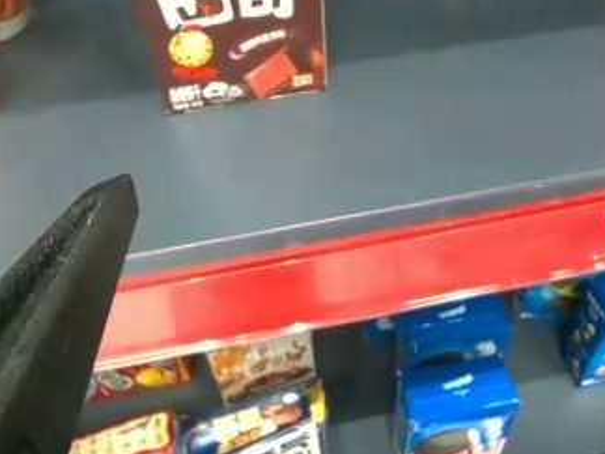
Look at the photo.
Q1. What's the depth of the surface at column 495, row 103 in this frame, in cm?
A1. 31.0 cm.

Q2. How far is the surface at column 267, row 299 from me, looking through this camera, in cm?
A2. 26.0 cm or so.

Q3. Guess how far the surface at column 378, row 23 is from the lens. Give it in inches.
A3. Depth: 14.8 in.

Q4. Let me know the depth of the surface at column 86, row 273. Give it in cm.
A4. 10.3 cm from the camera.

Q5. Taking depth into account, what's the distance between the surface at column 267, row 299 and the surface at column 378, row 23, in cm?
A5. 20.3 cm or so.

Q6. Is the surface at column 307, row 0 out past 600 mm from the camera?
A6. no

